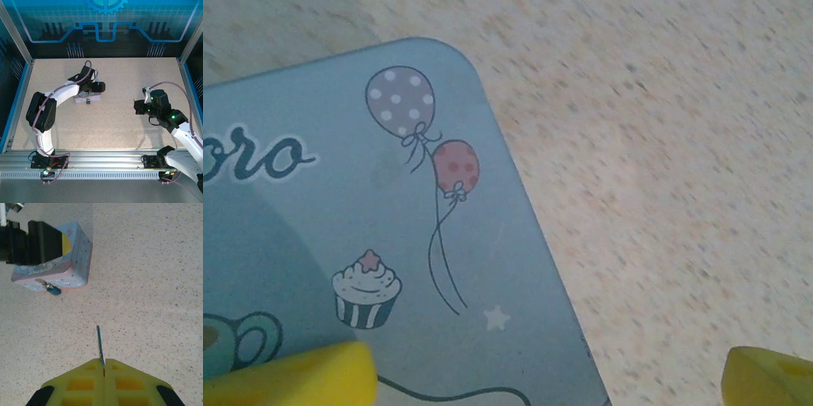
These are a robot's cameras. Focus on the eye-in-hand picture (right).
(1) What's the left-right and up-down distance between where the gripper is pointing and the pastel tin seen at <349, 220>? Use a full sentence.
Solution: To aim the arm at the pastel tin seen at <349, 220>, jog it 4.3 cm left and 2.7 cm up.
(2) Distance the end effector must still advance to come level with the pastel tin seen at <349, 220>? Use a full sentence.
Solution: The forward offset of the pastel tin seen at <349, 220> from the gripper's fingertips along the gripper's pointing direction is 1.4 cm.
